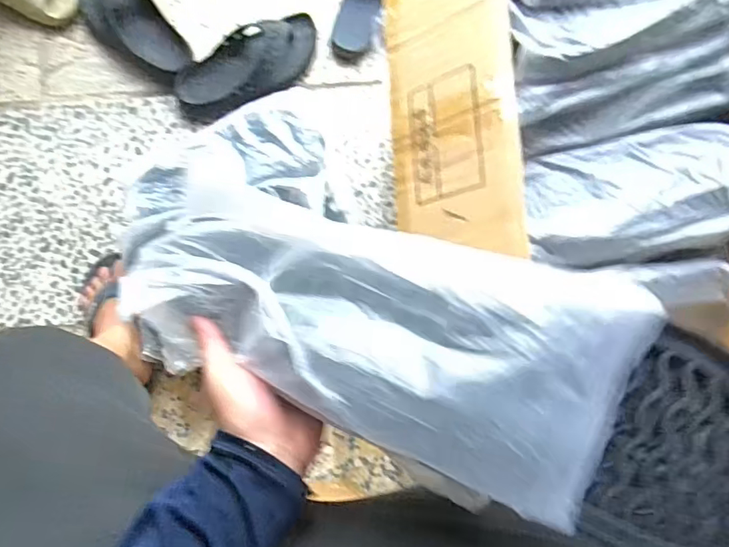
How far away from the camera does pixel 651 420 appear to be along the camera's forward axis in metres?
0.279

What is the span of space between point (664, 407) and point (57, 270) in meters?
0.891

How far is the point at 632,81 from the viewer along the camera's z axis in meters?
0.727

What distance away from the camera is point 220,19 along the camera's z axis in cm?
97.5

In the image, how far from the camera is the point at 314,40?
3.209 ft

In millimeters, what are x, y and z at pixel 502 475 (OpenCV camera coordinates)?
(67, 102, 266)

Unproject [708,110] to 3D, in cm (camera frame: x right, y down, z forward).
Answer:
(40.3, -18.6, 74.5)

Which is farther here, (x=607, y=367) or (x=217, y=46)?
(x=217, y=46)

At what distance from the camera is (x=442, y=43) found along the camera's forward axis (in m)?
0.706

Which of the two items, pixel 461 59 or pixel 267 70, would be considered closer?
pixel 461 59

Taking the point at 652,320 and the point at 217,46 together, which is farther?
the point at 217,46

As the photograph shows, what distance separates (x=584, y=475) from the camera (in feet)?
0.856

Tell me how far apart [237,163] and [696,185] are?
1.904ft

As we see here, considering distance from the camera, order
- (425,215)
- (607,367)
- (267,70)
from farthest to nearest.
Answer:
(267,70) → (425,215) → (607,367)

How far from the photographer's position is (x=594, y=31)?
715mm

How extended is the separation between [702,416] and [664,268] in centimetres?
48.1

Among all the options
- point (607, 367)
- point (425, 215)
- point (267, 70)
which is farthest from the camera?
point (267, 70)

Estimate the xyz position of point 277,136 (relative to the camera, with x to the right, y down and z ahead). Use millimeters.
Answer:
(-134, -194, 799)

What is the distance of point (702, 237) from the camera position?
0.700 m

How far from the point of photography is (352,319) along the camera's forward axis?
1.029 ft

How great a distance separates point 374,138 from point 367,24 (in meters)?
0.194

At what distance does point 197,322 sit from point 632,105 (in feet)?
2.041

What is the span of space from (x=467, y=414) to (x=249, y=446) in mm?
137
